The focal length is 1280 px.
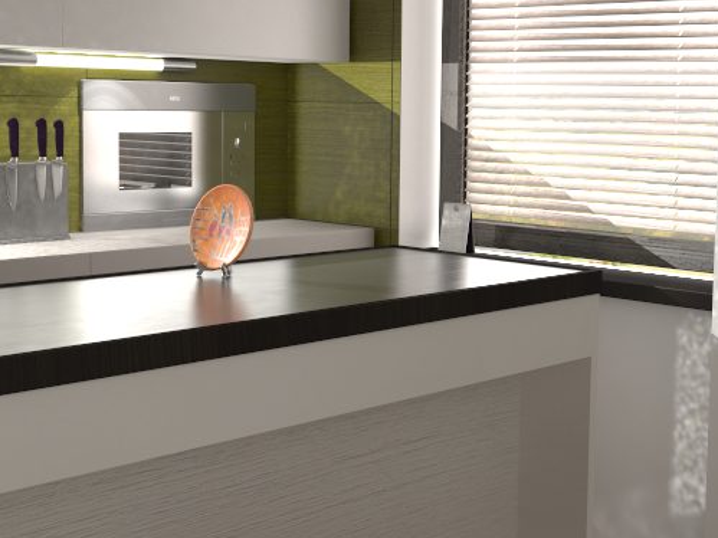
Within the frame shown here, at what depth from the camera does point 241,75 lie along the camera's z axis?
4.38 m

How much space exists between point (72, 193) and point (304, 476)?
68.4 inches

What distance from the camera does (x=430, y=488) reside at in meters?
2.83

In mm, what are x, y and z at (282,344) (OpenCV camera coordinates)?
(-128, 128, 2214)

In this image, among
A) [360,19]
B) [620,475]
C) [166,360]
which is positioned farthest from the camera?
[360,19]

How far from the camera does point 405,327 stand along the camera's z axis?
2.43 m

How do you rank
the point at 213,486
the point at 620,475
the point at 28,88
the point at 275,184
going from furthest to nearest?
the point at 275,184
the point at 28,88
the point at 620,475
the point at 213,486

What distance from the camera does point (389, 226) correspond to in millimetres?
4211

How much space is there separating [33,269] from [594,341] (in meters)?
1.48

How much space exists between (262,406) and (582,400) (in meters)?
0.96

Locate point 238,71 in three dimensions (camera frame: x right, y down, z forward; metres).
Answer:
(-0.41, -0.67, 4.37)

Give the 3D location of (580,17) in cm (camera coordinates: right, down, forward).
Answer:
(218, -248, 1237)

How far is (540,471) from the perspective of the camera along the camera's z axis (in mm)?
2994

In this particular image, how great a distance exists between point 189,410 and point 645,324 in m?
1.77

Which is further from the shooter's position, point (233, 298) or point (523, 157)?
point (523, 157)

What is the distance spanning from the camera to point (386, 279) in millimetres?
2696

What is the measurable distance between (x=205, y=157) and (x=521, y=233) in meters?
1.09

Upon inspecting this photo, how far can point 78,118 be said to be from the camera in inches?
157

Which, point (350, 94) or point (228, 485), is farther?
point (350, 94)

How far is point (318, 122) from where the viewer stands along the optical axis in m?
4.42

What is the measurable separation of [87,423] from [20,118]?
2078 millimetres

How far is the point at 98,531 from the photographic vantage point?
2253 mm

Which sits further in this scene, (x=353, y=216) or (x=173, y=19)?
(x=353, y=216)
